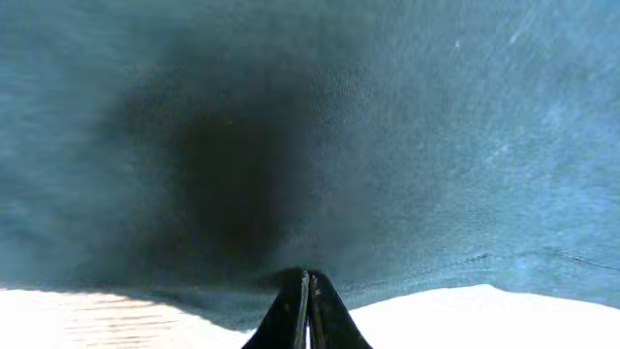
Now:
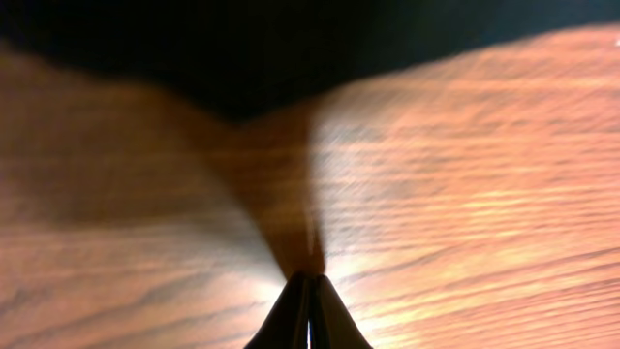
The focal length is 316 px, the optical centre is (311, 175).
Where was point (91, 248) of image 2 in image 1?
out of view
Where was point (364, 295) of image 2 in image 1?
out of view
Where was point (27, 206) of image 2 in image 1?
out of view
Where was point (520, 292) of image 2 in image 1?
out of view
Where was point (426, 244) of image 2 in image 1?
out of view
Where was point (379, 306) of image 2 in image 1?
out of view
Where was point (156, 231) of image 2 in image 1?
out of view
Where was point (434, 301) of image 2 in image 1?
out of view
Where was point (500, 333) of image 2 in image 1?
out of view
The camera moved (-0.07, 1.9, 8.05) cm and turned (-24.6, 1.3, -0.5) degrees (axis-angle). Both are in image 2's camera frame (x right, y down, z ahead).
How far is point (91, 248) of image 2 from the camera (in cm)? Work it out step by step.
Same point in image 1: out of view, so can't triangulate
Depth ≈ 7.7 cm
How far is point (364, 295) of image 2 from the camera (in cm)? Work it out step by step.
Same point in image 1: out of view, so can't triangulate
Depth ≈ 10.4 cm
